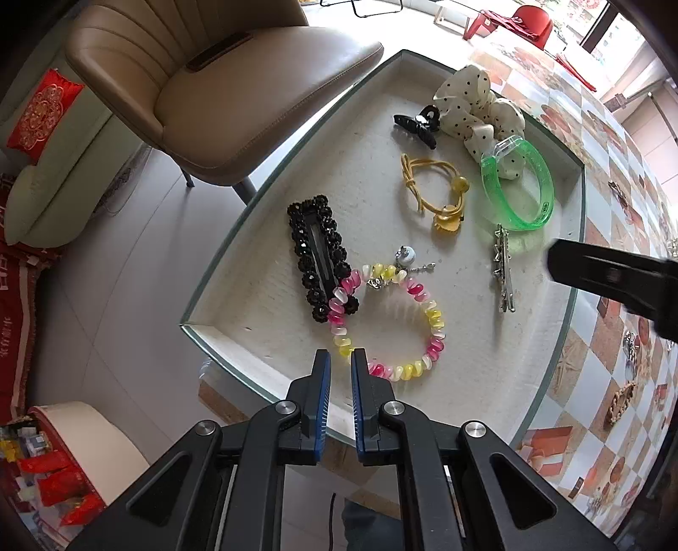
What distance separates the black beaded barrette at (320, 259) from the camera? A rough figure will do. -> around 16 centimetres
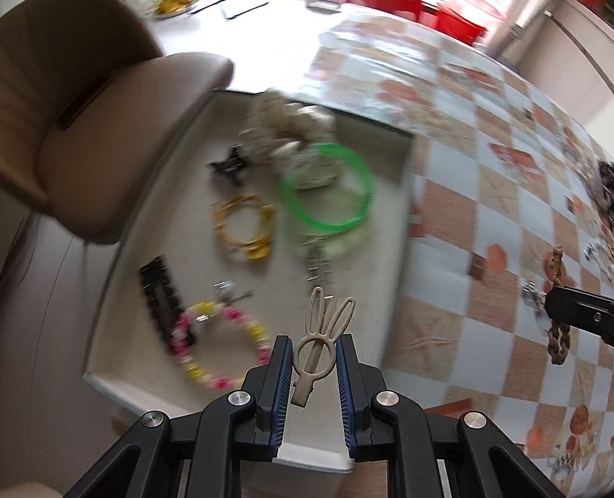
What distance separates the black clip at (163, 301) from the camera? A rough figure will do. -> around 20 centimetres
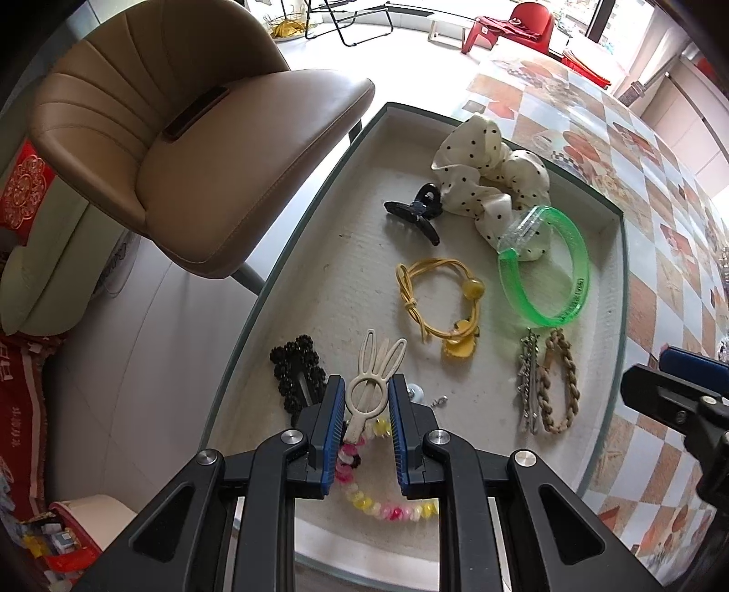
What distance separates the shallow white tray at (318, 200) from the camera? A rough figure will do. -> around 15 centimetres
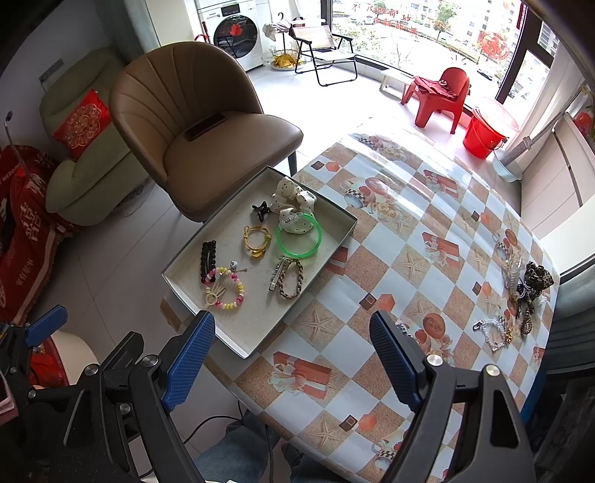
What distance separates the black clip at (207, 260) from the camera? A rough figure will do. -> around 39 centimetres
